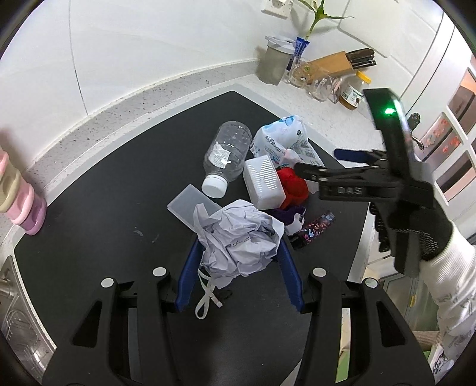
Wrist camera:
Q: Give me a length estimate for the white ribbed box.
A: 75 mm.
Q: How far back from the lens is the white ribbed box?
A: 248 mm.
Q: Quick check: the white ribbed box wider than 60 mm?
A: No.
